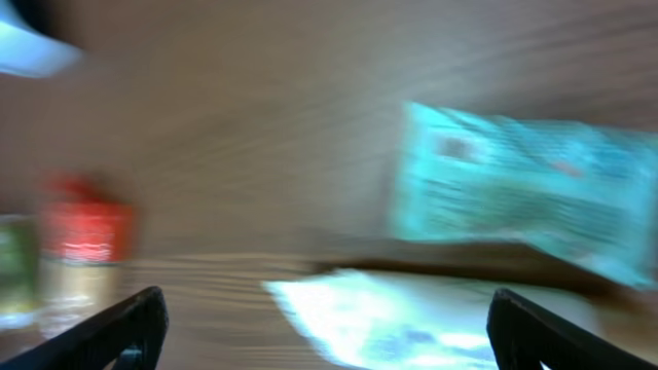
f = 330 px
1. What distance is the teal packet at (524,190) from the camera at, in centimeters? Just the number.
20.7
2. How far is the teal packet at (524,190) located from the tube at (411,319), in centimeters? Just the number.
11.0
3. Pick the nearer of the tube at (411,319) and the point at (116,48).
tube at (411,319)
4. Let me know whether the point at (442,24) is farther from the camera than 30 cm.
no
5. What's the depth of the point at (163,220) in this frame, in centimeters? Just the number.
32.6
